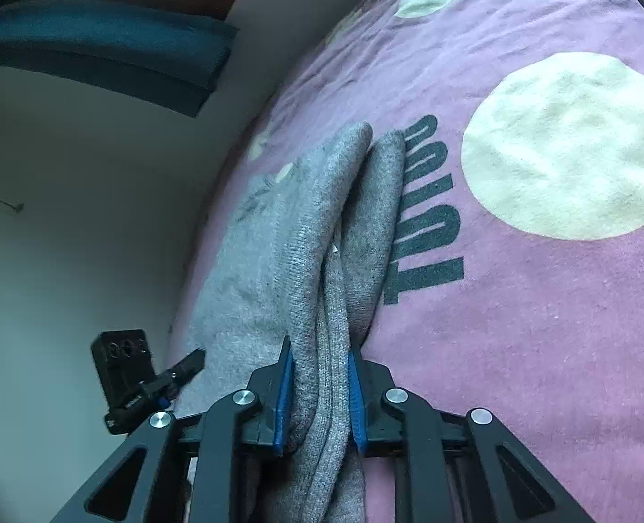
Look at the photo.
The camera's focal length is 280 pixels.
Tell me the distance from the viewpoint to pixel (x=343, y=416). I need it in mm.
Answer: 94
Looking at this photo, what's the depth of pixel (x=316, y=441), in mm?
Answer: 90
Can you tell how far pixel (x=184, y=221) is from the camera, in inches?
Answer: 42.2
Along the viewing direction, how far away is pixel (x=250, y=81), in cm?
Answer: 59.8
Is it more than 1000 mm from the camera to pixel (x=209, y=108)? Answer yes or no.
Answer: no
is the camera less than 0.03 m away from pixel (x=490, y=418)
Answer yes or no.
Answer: no
